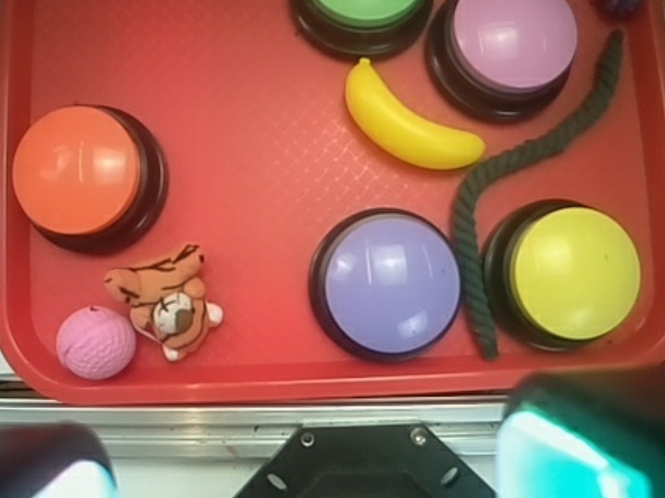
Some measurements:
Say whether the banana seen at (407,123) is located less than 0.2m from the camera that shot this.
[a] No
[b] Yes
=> [a]
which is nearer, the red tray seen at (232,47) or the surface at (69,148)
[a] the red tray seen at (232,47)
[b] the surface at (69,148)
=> [b]
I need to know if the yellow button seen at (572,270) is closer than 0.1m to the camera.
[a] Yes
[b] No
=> [b]
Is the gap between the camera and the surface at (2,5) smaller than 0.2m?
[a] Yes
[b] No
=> [b]
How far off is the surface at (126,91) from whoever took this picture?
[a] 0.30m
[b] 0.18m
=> [a]
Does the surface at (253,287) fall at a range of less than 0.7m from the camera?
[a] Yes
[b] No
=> [a]
